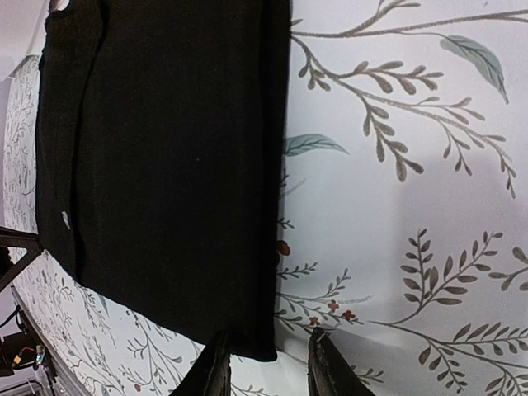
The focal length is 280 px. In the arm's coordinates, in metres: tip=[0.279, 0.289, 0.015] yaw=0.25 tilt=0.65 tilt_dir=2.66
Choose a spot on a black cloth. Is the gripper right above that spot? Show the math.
Black cloth: at (162, 105)
Where the gripper would land: (281, 329)
Error right in the picture ≈ -0.044 m
Error up in the picture ≈ 0.091 m
Picture right, in the arm's axes = (cos(yaw), sin(yaw)) = (cos(0.25), sin(0.25)) = (0.969, 0.247)
Picture up, in the arm's axes = (-sin(yaw), cos(yaw)) = (-0.247, 0.969)
Move = error right × picture right + error up × picture up = -0.044 × (0.969, 0.247) + 0.091 × (-0.247, 0.969) = (-0.065, 0.077) m
New position = tip + move = (0.279, 0.289) + (-0.065, 0.077) = (0.214, 0.366) m
Distance to move = √((-0.065)² + 0.077²) = 0.101 m
Lined up (within 0.02 m)? 0.101 ≥ 0.02, so no
